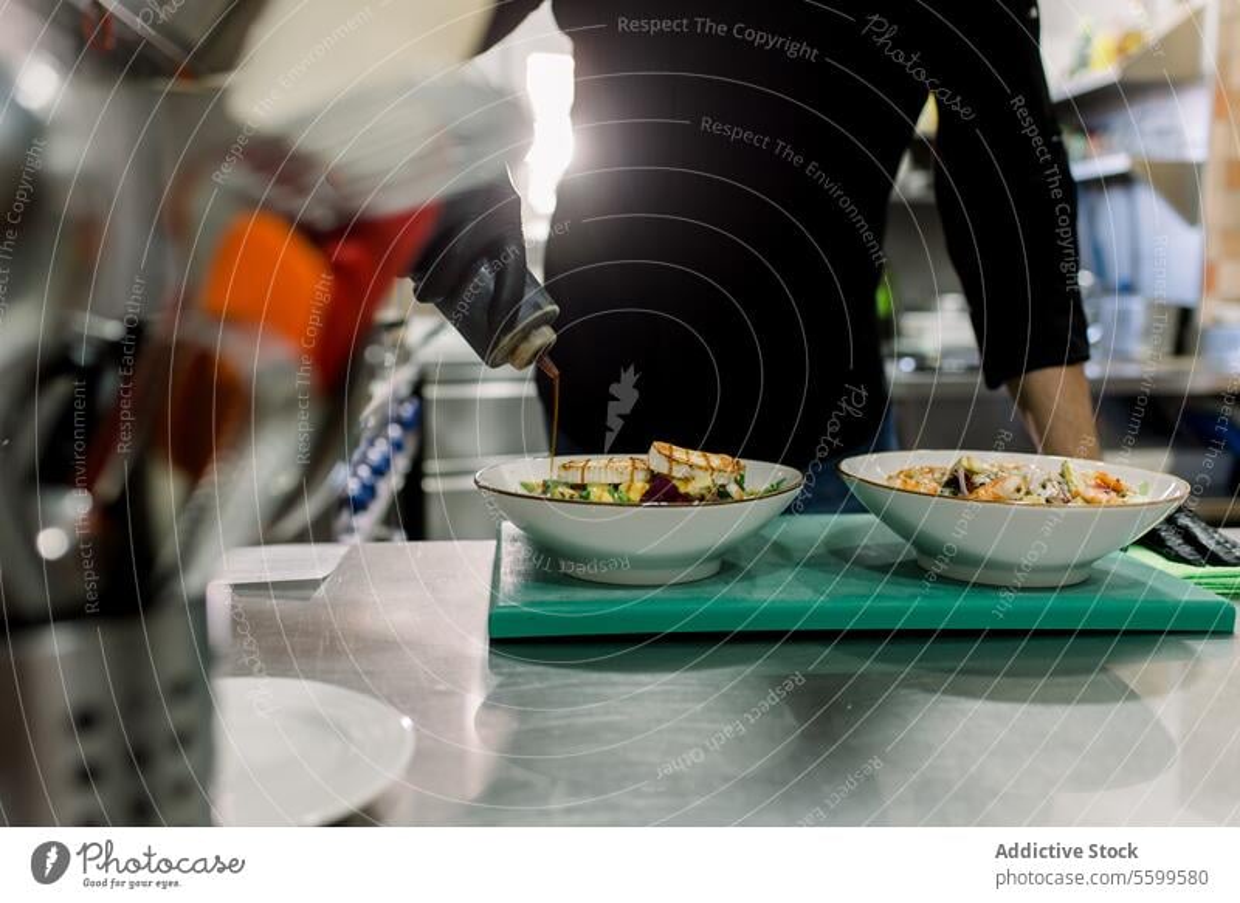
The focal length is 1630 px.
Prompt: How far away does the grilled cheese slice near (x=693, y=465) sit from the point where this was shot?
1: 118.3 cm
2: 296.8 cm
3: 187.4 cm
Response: 1: 118.3 cm

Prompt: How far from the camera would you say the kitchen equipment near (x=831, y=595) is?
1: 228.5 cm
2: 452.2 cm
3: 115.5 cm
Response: 3: 115.5 cm

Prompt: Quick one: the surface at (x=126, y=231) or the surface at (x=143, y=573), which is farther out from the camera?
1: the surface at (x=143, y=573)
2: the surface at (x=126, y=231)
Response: 2: the surface at (x=126, y=231)

